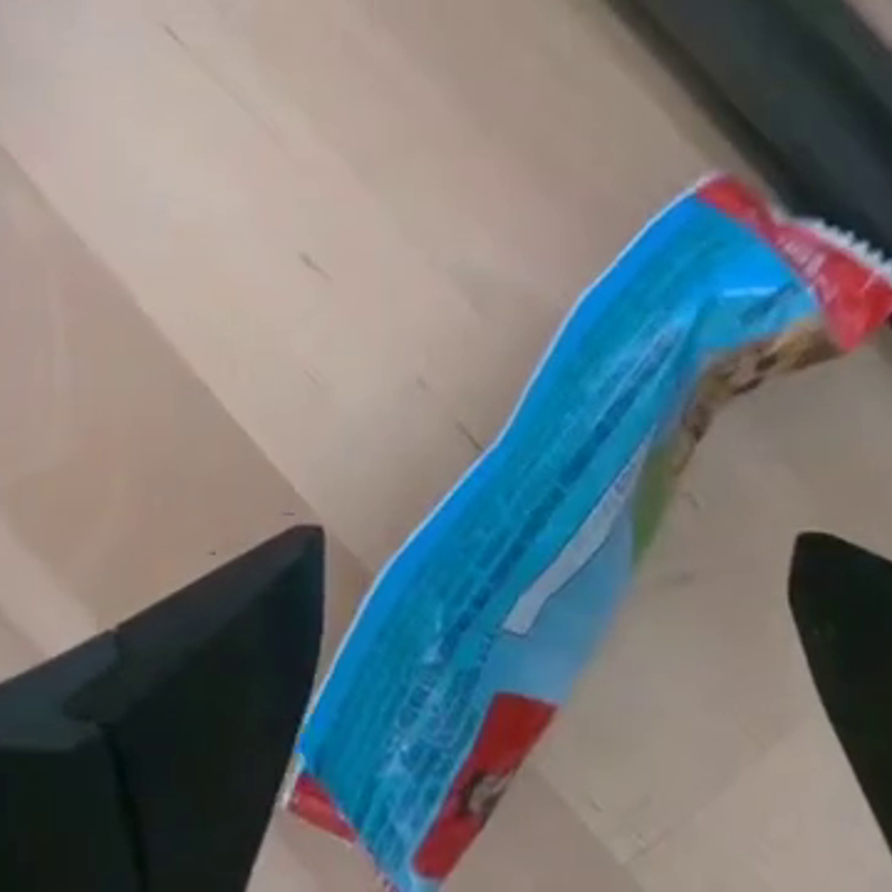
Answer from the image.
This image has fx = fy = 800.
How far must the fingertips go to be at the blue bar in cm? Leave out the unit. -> 1.2
